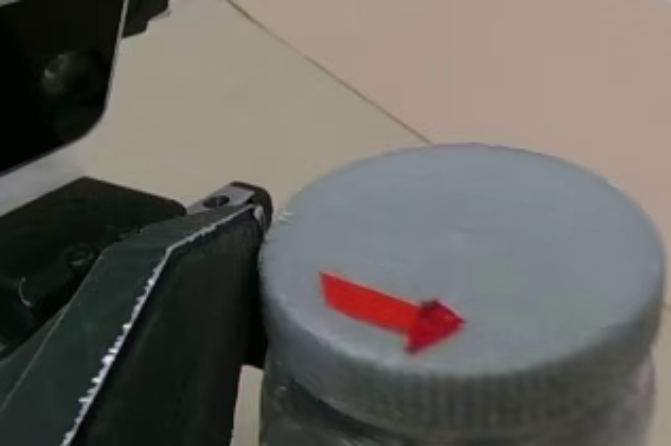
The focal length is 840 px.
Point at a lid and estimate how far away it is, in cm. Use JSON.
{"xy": [461, 277], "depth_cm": 9.6}
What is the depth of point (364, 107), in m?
0.582
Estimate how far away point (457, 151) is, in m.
0.120
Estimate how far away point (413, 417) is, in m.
0.085
